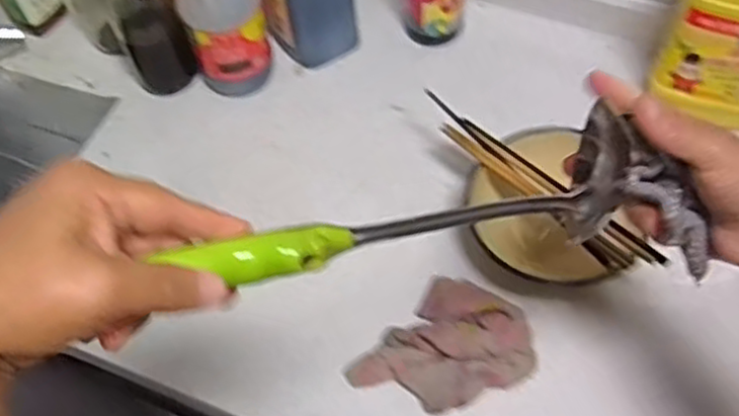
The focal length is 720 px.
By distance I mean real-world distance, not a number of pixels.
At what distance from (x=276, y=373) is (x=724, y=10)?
22.13 inches

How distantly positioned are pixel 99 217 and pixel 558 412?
1.657 feet

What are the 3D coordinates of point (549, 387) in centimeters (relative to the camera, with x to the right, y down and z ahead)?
(17.1, 17.2, 66.7)

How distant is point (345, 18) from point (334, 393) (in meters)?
0.45

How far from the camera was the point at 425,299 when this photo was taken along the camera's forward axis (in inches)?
28.49

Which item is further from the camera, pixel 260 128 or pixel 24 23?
pixel 24 23

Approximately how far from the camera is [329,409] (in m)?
0.67

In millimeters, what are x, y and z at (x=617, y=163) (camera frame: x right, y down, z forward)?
(153, -26, 449)

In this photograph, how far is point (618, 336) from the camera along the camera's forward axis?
69.4cm

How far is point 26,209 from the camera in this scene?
0.27 meters

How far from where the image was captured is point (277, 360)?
694 millimetres

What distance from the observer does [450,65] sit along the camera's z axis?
90.9 centimetres

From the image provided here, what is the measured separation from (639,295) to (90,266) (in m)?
0.59

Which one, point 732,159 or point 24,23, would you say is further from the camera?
point 24,23

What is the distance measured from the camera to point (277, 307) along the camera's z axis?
2.347ft

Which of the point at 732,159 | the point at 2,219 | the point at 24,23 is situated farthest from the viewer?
the point at 24,23

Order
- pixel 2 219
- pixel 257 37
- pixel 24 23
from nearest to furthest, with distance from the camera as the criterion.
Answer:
pixel 2 219, pixel 257 37, pixel 24 23

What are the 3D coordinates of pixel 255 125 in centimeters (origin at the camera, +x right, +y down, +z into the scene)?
(-13.7, -9.5, 86.9)

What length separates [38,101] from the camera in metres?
0.91

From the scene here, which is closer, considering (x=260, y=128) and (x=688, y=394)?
(x=688, y=394)

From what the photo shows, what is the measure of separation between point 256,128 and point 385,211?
0.19 m

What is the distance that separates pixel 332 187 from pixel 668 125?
46.1cm

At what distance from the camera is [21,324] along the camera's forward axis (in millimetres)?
257
